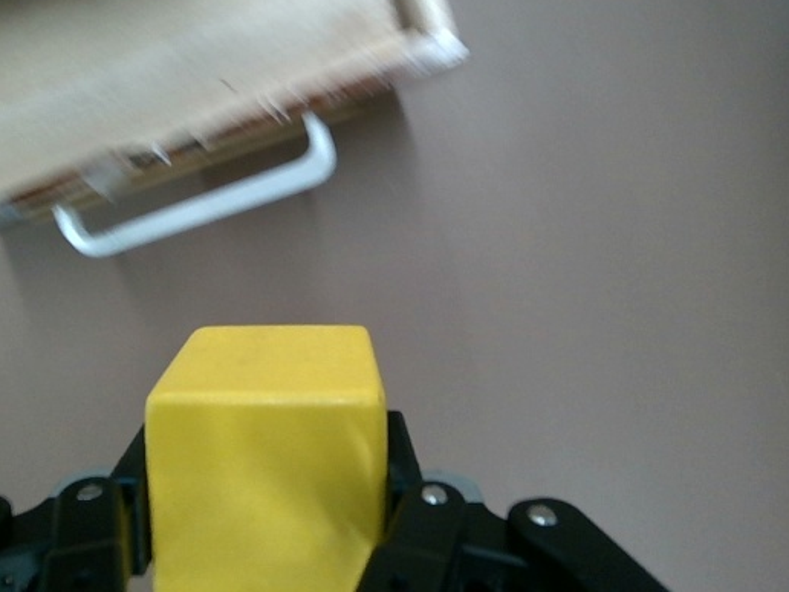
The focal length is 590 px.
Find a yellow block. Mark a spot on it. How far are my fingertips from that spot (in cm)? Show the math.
Where the fingertips would meet: pixel (281, 442), depth ≈ 16.4 cm
Yellow block: pixel (266, 442), depth ≈ 12.3 cm
Ahead = object depth - fingertip depth = 12.3 - 16.4 = -4.1 cm
Right of the fingertips ≈ 0.0 cm
Down from the fingertips ≈ -1.5 cm
Distance = √(ahead² + right² + down²) = √((-4.1)² + 0.0² + (-1.5)²) = 4.4 cm
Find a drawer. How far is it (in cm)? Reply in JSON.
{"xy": [124, 45], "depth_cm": 36.5}
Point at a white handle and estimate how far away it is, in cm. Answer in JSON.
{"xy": [311, 170], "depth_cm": 33.0}
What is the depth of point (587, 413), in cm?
47.8
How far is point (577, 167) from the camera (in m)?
0.47
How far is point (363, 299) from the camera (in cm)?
48.5
